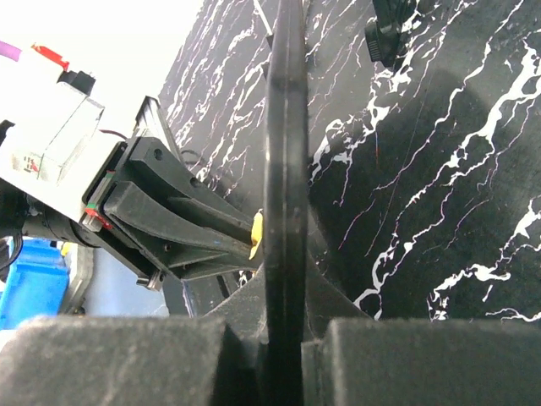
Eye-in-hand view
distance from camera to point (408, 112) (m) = 0.294
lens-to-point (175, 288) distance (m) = 0.538
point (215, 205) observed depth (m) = 0.263
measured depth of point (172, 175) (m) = 0.250
